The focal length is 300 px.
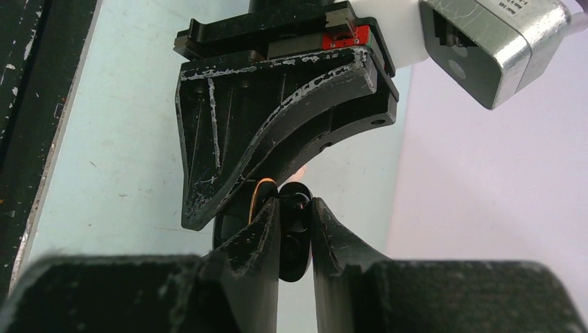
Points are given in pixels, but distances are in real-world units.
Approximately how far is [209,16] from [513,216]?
0.672 meters

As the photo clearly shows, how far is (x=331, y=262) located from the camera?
0.242ft

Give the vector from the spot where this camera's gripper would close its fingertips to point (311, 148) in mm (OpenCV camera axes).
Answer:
(9, -28, 15)

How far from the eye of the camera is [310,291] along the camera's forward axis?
52.4cm

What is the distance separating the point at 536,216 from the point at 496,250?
0.101 m

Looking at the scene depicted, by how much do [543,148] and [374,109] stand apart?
0.653 metres

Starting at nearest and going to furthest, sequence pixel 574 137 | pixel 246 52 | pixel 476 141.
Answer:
1. pixel 246 52
2. pixel 574 137
3. pixel 476 141

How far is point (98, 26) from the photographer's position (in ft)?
0.843

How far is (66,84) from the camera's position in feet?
0.802

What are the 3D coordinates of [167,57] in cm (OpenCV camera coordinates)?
(-13.2, -11.2, 30.4)

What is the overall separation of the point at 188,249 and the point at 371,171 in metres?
0.443

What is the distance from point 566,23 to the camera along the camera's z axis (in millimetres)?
90

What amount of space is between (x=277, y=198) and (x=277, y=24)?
3.01 inches

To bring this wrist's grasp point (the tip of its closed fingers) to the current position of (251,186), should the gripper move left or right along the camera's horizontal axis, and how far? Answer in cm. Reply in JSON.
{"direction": "left", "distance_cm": 2.3}

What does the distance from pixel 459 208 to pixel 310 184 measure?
39.9 centimetres

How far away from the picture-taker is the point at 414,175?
2.495ft

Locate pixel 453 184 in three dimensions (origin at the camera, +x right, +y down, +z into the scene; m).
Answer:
(0.368, 0.041, 0.699)

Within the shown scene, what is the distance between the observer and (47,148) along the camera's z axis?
23.9 centimetres

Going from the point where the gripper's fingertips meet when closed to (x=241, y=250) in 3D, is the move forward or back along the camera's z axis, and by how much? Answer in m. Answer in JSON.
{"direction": "back", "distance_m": 0.066}

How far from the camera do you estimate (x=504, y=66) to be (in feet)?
0.301

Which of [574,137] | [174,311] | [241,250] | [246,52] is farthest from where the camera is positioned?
[574,137]

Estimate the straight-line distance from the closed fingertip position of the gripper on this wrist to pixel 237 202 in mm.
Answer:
30

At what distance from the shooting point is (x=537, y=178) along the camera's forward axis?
1.972 ft

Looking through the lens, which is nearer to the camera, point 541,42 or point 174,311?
point 174,311

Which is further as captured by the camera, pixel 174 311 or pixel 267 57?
pixel 267 57

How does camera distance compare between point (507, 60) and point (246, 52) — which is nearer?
point (507, 60)

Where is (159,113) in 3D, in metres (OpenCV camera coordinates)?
(-0.139, -0.054, 0.303)
